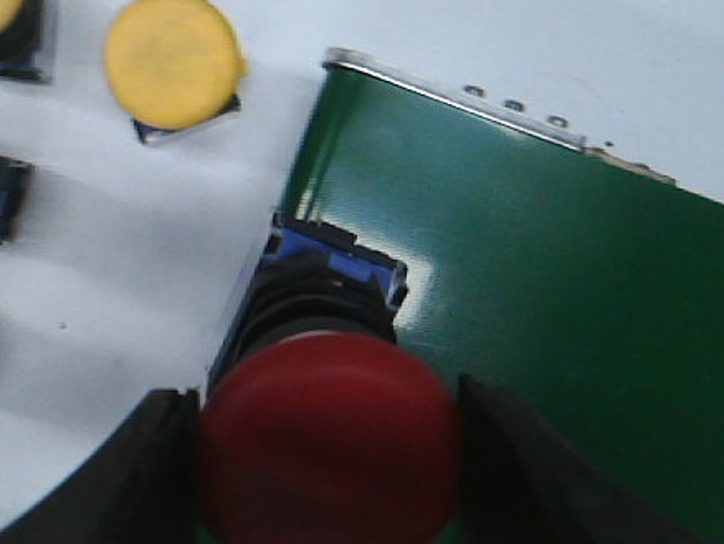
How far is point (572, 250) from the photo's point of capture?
248mm

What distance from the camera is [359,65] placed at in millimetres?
234

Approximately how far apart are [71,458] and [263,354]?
0.212 meters

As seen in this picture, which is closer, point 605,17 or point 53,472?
point 53,472

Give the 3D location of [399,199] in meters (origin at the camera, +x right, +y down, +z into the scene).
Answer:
(0.011, -0.021, 0.238)

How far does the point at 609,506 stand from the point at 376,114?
0.165 meters

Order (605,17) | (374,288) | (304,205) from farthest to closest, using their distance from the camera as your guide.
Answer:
(605,17), (304,205), (374,288)

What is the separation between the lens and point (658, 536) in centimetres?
8.1

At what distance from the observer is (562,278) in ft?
0.816

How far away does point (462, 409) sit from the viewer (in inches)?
4.89

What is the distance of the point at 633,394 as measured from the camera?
0.838ft

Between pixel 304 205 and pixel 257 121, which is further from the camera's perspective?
pixel 257 121

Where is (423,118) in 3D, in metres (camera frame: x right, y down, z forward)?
(0.018, -0.045, 0.237)

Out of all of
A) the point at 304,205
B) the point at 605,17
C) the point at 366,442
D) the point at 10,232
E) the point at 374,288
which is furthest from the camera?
the point at 605,17

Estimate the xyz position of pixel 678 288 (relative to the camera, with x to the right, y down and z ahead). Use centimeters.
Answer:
(9.7, 0.5, 25.5)

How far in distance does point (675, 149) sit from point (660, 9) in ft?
0.179

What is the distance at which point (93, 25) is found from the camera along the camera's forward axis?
28.7cm

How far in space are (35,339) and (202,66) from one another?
12.9 centimetres

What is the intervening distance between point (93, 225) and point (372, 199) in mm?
115

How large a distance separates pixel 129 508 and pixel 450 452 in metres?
0.049

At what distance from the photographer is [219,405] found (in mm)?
112

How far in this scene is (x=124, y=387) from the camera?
298 millimetres
